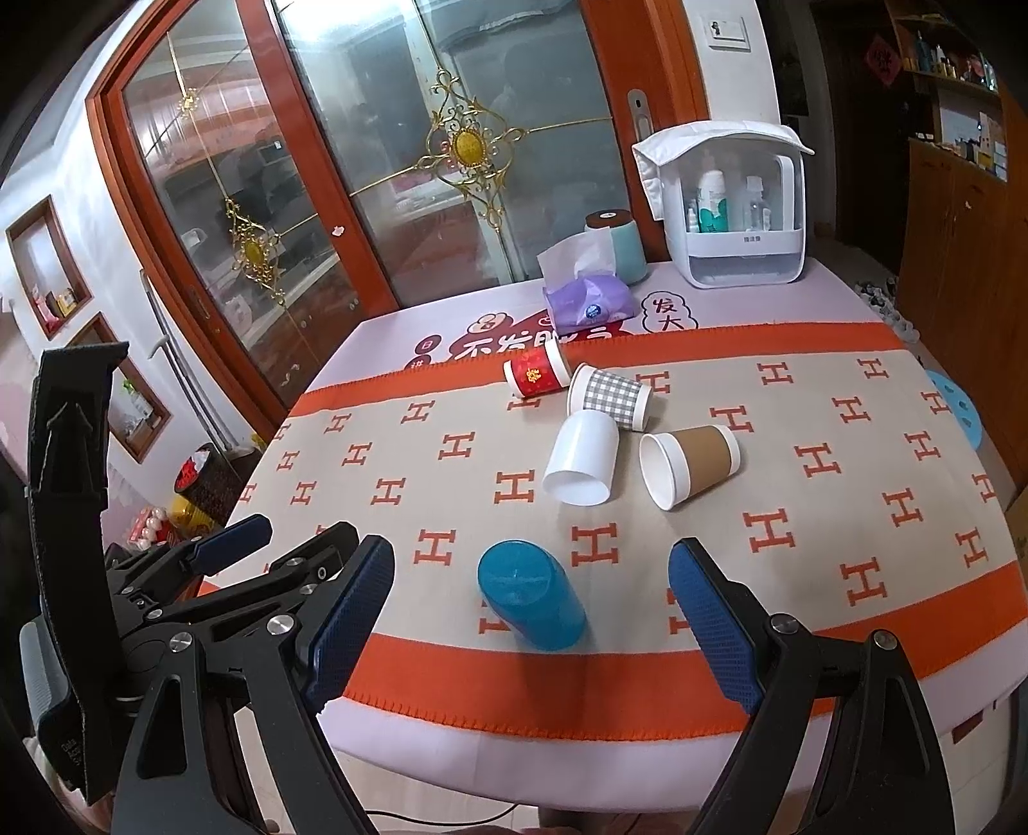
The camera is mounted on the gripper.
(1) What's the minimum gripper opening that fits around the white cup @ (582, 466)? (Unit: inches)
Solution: Around 2.6 in
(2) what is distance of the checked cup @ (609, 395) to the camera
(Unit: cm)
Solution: Around 43.0 cm
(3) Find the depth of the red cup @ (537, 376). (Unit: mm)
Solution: Around 509 mm
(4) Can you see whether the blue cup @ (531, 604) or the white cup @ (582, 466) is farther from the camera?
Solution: The white cup
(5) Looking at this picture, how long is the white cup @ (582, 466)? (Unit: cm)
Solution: Around 10.4 cm
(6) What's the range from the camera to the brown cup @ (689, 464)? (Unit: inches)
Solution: Around 13.3 in
